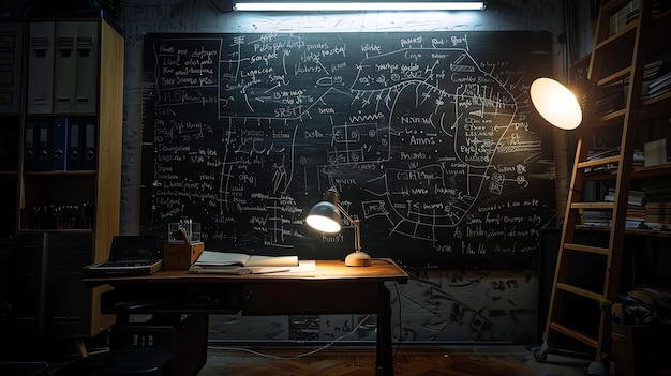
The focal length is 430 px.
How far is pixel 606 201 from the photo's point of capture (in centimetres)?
280

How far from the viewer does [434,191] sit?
3318 millimetres

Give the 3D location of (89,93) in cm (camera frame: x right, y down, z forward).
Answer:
(-173, -66, 304)

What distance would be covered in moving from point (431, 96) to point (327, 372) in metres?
2.14

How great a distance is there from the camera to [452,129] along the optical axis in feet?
11.0

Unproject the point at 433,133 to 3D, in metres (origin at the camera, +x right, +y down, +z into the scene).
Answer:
(0.76, -0.42, 3.34)

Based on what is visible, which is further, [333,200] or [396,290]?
[396,290]

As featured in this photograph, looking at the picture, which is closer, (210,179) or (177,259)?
(177,259)

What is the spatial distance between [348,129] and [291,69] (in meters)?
0.65

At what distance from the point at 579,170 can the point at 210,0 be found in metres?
3.02

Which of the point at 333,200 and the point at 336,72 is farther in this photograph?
the point at 336,72

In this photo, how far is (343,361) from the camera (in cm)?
299

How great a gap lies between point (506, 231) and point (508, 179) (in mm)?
404

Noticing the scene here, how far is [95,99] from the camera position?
9.98 feet

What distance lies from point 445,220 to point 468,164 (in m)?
0.47

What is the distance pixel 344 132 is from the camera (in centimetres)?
334

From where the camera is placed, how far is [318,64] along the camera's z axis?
11.0 ft

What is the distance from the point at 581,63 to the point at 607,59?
0.70 feet

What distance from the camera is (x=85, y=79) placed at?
3049 millimetres

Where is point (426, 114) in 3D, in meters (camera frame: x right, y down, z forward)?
(0.70, -0.57, 3.35)

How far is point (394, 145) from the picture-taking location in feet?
10.9
